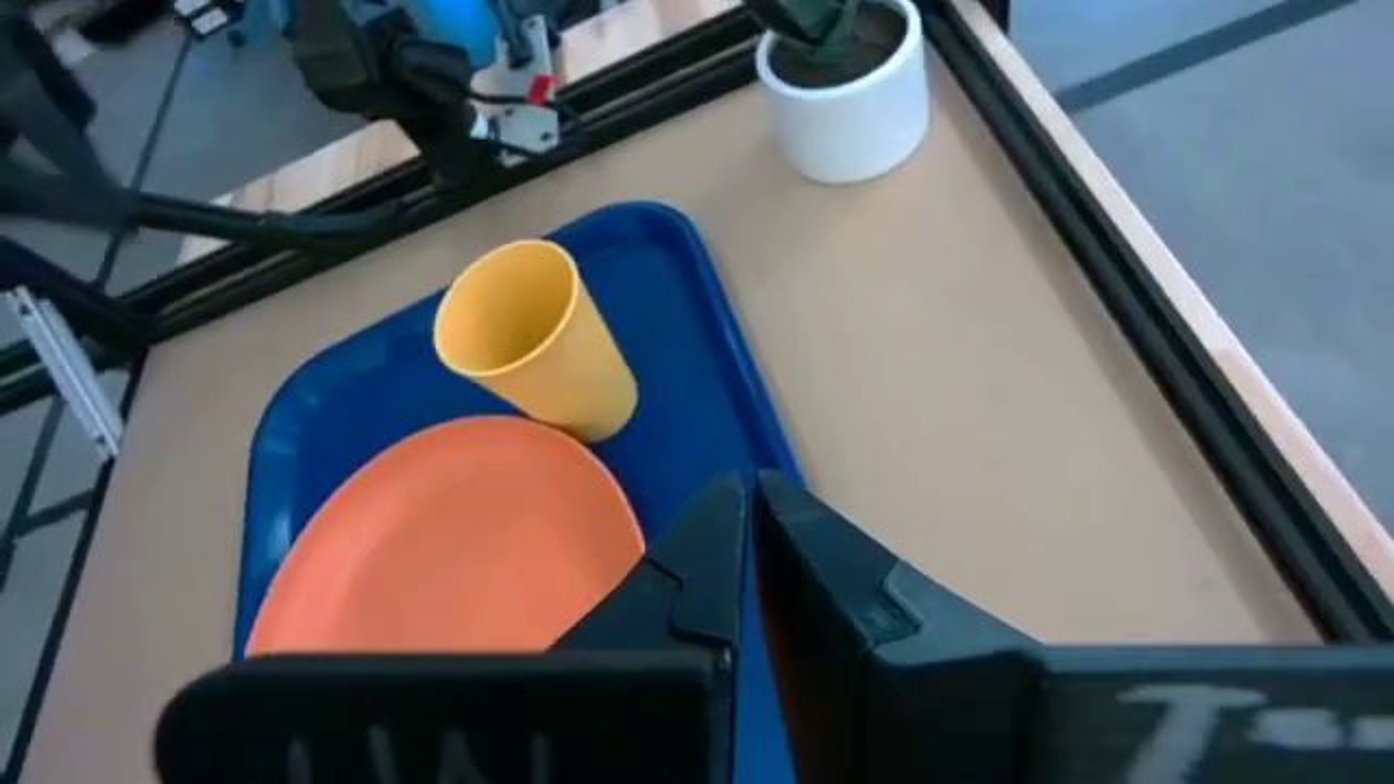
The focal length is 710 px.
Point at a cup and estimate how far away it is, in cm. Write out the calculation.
Location: (495, 325)
Edges: (457, 279), (634, 385)
Span in pixels = sqrt((634 - 457)^2 + (385 - 279)^2) = 206 px
True span ≈ 11.8 cm
Distance from the camera = focal length * true span / span in pixels = 710 * 11.8 / 206 = 40.7 cm
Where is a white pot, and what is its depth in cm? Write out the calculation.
Location: (850, 127)
Edges: (774, 117), (925, 74)
Span in pixels = sqrt((925 - 774)^2 + (117 - 74)^2) = 157 px
True span ≈ 9.6 cm
Distance from the camera = focal length * true span / span in pixels = 710 * 9.6 / 157 = 43.4 cm
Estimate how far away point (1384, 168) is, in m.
1.234
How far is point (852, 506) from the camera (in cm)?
38.2
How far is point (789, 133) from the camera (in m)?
0.456
